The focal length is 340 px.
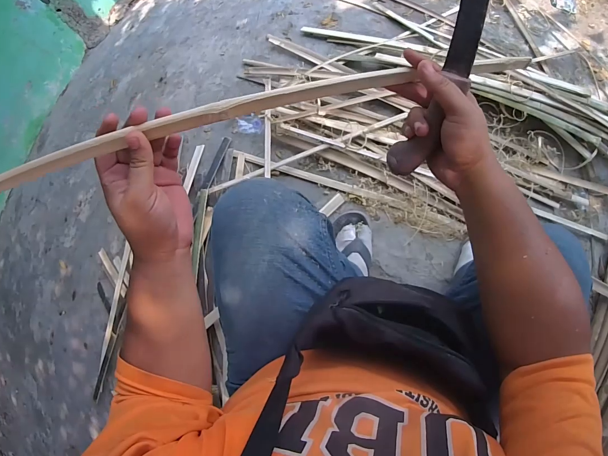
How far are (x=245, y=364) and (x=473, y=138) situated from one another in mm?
405

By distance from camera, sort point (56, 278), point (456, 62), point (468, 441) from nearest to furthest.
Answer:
point (468, 441) → point (456, 62) → point (56, 278)

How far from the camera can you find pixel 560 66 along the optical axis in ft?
2.436

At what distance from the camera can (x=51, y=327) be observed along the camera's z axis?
0.972 metres

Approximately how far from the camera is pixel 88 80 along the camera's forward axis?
4.125 ft

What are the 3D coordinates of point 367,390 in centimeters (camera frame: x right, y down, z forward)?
(6.4, 16.6, 31.5)

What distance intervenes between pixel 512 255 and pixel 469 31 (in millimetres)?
223

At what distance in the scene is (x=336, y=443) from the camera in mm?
246

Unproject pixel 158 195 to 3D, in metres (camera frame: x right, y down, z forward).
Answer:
(-0.120, -0.025, 0.265)

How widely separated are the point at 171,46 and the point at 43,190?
2.653ft

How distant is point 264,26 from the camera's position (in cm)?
107.5

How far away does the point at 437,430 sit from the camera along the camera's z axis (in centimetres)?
25.6

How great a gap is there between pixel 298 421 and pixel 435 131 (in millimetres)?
301

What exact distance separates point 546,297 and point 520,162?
62.2 centimetres

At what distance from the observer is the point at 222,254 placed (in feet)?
1.463

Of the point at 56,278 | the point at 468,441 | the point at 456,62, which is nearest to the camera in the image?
the point at 468,441

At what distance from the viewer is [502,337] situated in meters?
0.301

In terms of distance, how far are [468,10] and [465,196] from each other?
0.192m

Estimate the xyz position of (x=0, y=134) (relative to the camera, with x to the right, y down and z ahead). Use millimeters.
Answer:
(-1365, -373, 1041)

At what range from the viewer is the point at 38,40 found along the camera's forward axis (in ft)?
3.520

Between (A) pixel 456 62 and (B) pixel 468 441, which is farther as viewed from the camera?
(A) pixel 456 62
